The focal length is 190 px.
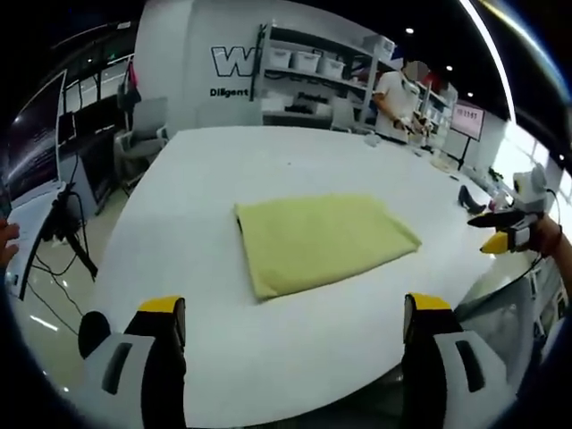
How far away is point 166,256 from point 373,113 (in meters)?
3.763

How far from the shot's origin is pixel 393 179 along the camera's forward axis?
25.85 inches

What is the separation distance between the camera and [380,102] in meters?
1.302

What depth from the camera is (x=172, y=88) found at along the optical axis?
1.601 m

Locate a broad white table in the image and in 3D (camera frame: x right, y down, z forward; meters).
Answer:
(197, 179), at (-0.252, -0.096, 0.463)

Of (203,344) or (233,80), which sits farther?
(233,80)

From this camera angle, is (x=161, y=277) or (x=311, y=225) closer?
(x=161, y=277)

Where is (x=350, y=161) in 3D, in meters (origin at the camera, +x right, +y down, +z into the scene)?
(0.246, -0.218, 0.728)

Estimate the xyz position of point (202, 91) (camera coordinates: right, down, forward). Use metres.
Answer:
(-1.171, -1.638, 1.937)

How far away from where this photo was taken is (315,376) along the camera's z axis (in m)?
0.158

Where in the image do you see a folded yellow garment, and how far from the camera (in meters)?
(322, 239), 0.340 meters

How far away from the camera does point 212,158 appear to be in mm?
583

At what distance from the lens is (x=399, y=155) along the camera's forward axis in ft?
3.339

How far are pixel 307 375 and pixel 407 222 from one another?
1.402 feet

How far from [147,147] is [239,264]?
203.0 centimetres

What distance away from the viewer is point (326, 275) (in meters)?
0.279

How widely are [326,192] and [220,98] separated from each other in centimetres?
246.4

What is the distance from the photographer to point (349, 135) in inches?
47.15
